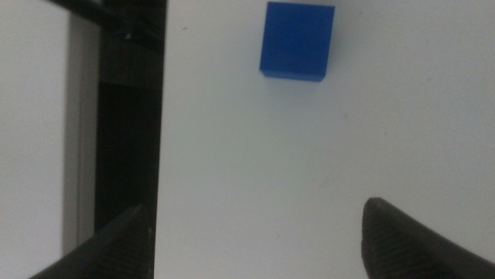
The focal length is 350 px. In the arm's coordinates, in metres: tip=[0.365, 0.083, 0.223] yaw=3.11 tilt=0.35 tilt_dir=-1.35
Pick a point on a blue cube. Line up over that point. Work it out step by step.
Blue cube: at (299, 22)
Where the gripper would land: (272, 169)
Offset right in the picture ≈ 0.023 m
Offset up in the picture ≈ 0.109 m
Picture right, in the arm's axes = (cos(yaw), sin(yaw)) = (cos(3.11), sin(3.11)) = (-1.000, 0.032)
Picture up, in the arm's axes = (-sin(yaw), cos(yaw)) = (-0.032, -1.000)
Move = offset right × picture right + offset up × picture up = 0.023 × (-1.000, 0.032) + 0.109 × (-0.032, -1.000) = (-0.026, -0.108) m
Target = tip + move = (0.365, 0.083) + (-0.026, -0.108) = (0.339, -0.025) m
Length of the move = √((-0.026)² + (-0.108)²) = 0.111 m
Lined up to begin with (within 0.02 m)? 0.111 ≥ 0.02, so no
